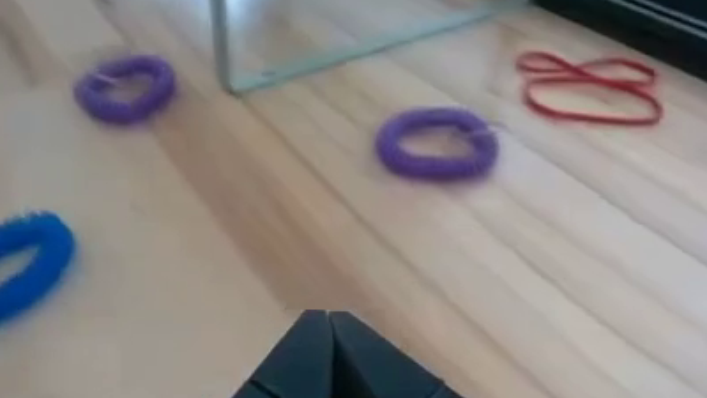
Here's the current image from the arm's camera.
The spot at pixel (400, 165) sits 25.1 cm from the camera.
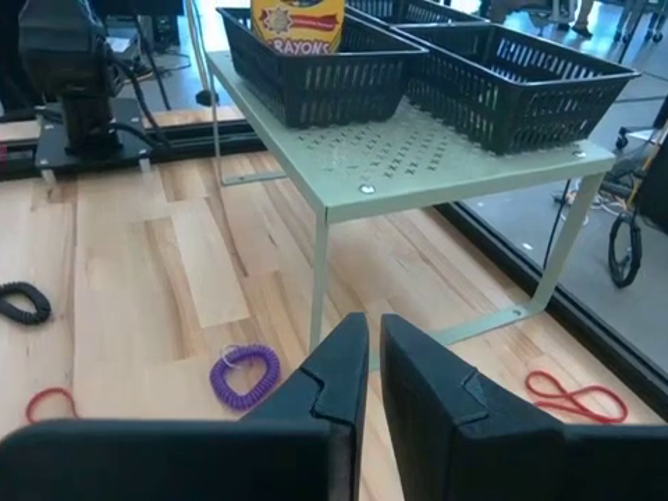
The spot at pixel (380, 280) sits 42.8 cm from the camera.
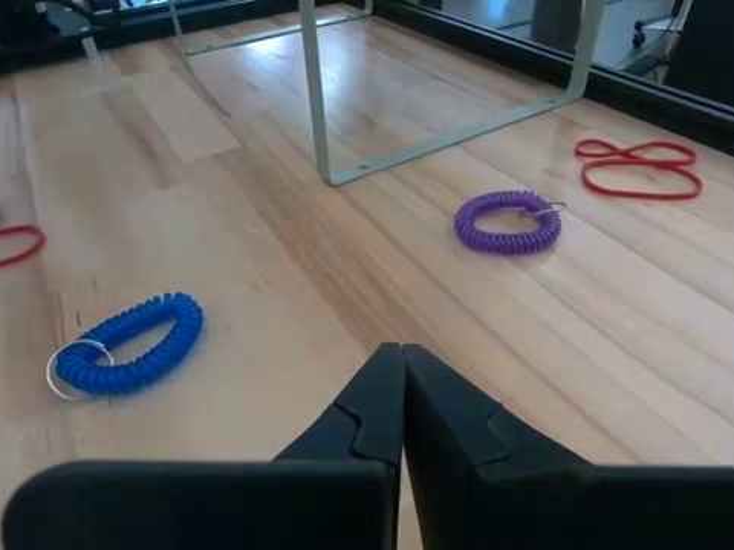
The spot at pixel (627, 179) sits 29.7 cm from the camera.
